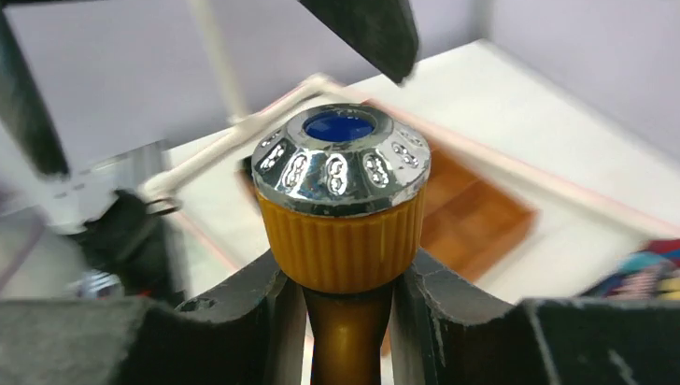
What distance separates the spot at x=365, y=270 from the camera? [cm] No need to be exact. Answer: 8 centimetres
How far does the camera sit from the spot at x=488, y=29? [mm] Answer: 859 millimetres
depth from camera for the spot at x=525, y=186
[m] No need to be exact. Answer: 0.58 metres
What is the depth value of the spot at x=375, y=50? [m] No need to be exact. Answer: 0.13 metres
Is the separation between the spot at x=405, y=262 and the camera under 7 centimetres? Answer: no
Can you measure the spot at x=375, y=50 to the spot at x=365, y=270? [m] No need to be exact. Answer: 0.08 metres
